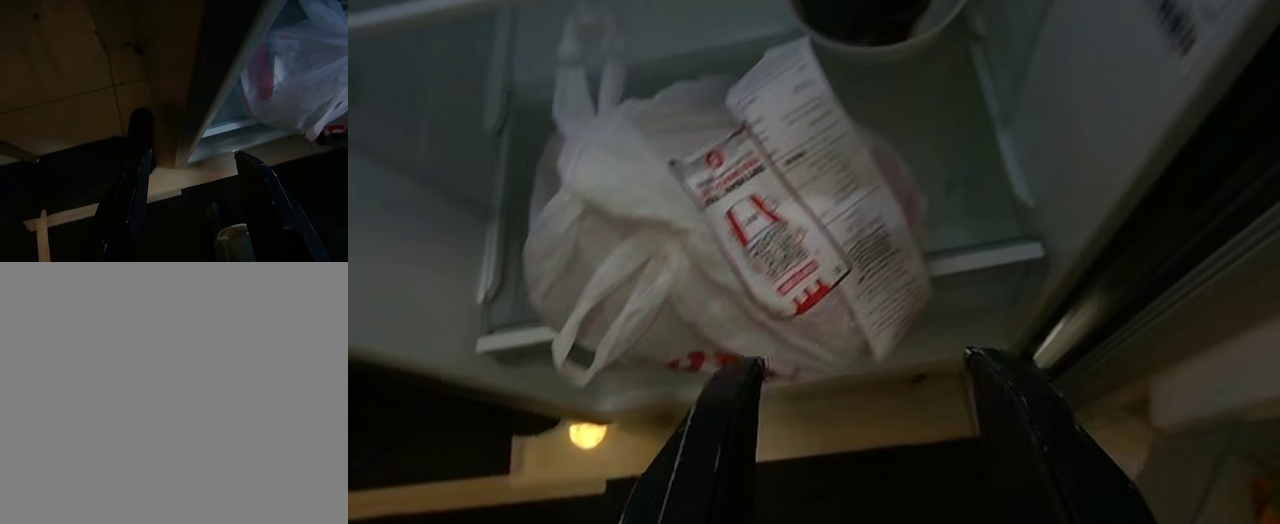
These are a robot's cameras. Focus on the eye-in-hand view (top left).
Query: What's the depth to the white plastic bag at (305,70)?
Result: 30.3 centimetres
Query: Based on this photo, what's the distance between pixel (141,190) and pixel (153,144)?
Result: 63.0 centimetres
Query: Please tell me the depth of pixel (195,128) as seen from the camera.
Result: 24.7 centimetres
Query: Can you see whether pixel (232,31) or pixel (153,144) is farther from the camera?
Result: pixel (153,144)
Query: Where along the depth axis is pixel (180,192), counting from the camera?
Result: 67.9 centimetres
Query: Need the farther of pixel (110,126) and pixel (141,190) from the camera.
Result: pixel (110,126)
Query: Could you estimate how far pixel (323,25) is from the camera?
Result: 28.4 centimetres
